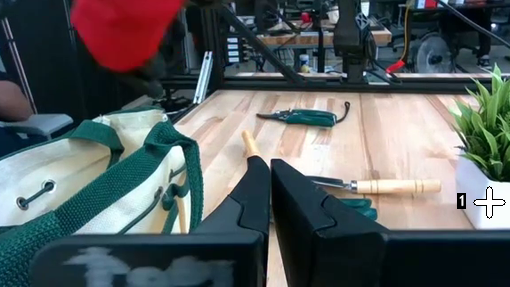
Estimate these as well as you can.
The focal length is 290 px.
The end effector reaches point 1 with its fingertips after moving eight inches right, four inches down and five inches forward.
